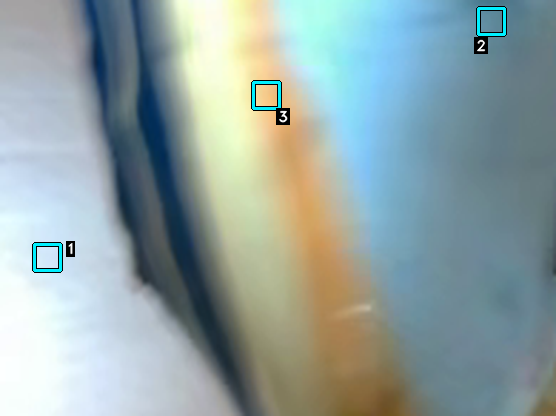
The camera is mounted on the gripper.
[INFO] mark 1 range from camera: 16.7 cm
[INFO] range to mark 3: 15.4 cm
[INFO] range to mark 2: 15.1 cm
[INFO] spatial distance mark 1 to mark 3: 4.9 cm
